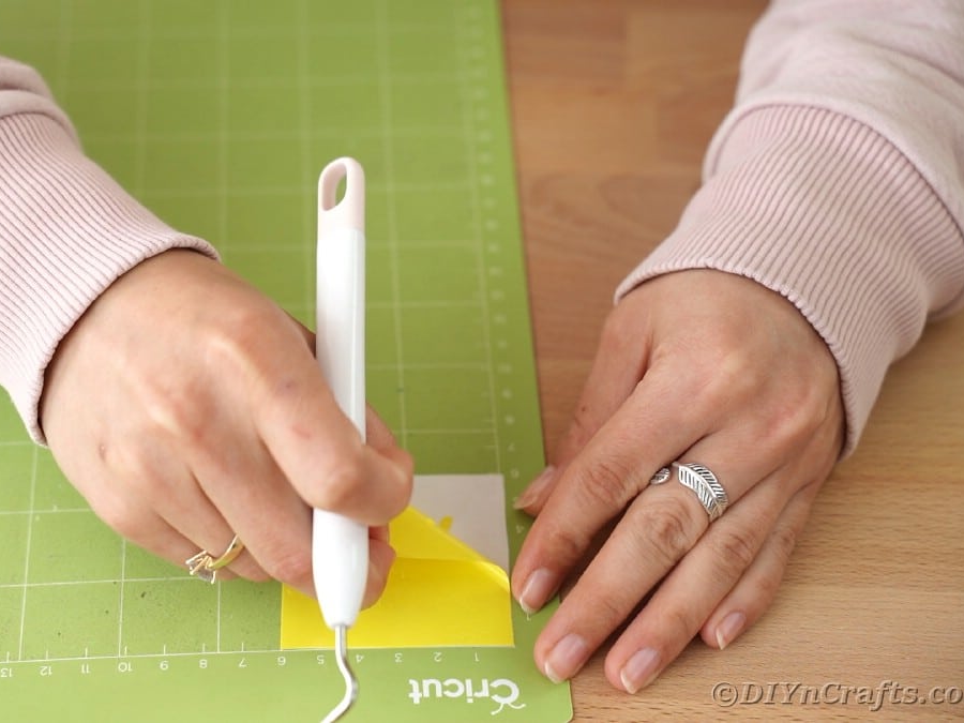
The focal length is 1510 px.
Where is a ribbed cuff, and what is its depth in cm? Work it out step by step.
Position in the image: (824, 237)
Edge pixels: (719, 149), (927, 319)
Size in pixels = √((927 − 719)² + (319 − 149)²) = 269 px
Physical size ≈ 7.6 cm
Distance = focal length × physical size / size in pixels = 1510 × 7.6 / 269 = 42.7 cm
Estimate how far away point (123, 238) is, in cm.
38.7
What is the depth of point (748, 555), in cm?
40.8
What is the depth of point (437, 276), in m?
0.480
